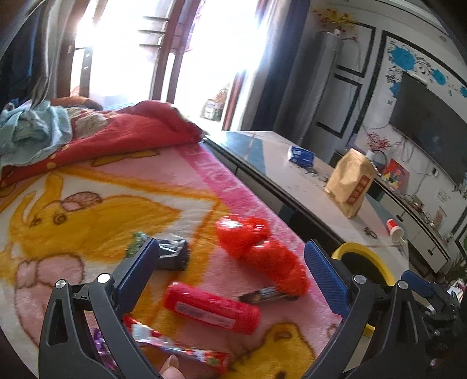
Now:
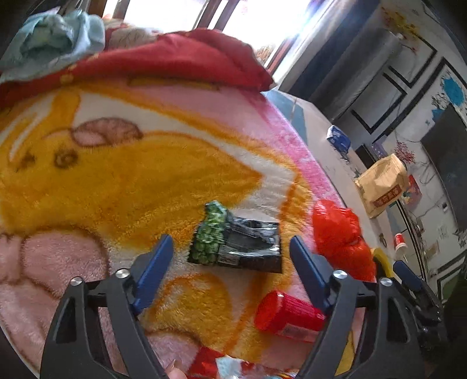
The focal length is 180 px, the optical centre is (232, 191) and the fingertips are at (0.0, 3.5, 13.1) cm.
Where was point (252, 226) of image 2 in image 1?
[164, 243]
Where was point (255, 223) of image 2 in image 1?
[167, 241]
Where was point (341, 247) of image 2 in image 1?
[248, 249]
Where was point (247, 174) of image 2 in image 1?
[169, 212]
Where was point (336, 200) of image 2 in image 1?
[264, 213]
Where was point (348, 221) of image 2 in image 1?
[249, 227]
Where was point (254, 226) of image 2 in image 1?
[165, 243]
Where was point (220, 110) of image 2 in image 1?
[155, 170]
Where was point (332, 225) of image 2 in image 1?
[230, 233]
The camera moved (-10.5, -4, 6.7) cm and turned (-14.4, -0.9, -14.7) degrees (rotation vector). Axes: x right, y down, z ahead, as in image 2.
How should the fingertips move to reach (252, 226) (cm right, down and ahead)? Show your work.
Match in image 1: (164, 243)
Lens distortion: too large to triangulate
Depth by eye ≈ 13.8 cm
Right of the camera = (x - centre x) * depth / focal length = (252 - 232) * 13.8 / 180 = 1.5 cm
Down from the camera = (y - centre y) * depth / focal length = (226 - 191) * 13.8 / 180 = 2.7 cm
Offset = (right, down, depth) - fingertips = (1.5, 2.7, 13.8) - (0.0, 3.5, 13.1) = (1.5, -0.8, 0.7) cm
Would the fingertips close on that exact spot? maybe
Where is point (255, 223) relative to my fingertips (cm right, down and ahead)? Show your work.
Match in image 1: (167, 241)
Lens distortion: too large to triangulate
Depth by eye ≈ 14.4 cm
Right of the camera = (x - centre x) * depth / focal length = (255 - 232) * 14.4 / 180 = 1.8 cm
Down from the camera = (y - centre y) * depth / focal length = (223 - 191) * 14.4 / 180 = 2.6 cm
Offset = (right, down, depth) - fingertips = (1.8, 2.6, 14.4) - (0.0, 3.5, 13.1) = (1.8, -0.9, 1.3) cm
Would the fingertips close on that exact spot? no
